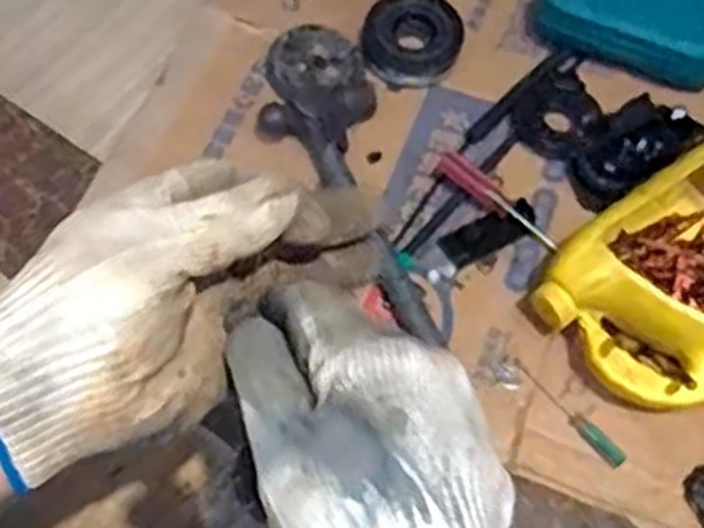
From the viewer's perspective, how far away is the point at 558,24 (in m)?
1.014

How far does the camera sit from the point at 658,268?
35.28 inches

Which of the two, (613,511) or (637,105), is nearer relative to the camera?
(613,511)

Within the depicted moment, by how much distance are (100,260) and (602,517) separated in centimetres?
61.8

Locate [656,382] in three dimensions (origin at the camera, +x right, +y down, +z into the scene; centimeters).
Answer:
(25.2, 9.8, 81.1)

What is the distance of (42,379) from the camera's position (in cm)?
31.9

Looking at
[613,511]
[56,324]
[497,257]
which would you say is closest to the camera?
[56,324]

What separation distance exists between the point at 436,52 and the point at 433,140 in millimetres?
106

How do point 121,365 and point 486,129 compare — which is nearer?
point 121,365

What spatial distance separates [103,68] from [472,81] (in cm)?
39.6

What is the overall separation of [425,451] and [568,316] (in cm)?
56.1

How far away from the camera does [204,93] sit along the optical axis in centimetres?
99.9

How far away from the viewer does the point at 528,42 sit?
1072mm

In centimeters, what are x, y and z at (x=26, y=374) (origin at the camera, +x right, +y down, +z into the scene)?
(-10.8, 3.7, 31.8)

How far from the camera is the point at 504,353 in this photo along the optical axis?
0.879 meters

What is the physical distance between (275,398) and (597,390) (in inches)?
23.49

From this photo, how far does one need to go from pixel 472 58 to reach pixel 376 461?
2.661 ft

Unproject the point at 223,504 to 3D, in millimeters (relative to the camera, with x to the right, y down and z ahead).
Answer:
(-108, 203, 814)

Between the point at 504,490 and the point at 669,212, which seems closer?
the point at 504,490

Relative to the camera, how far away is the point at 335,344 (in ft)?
1.052

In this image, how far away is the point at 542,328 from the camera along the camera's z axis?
0.869 m

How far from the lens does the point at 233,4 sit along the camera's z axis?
1055mm

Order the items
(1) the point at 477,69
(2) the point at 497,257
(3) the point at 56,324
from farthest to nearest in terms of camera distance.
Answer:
(1) the point at 477,69 → (2) the point at 497,257 → (3) the point at 56,324
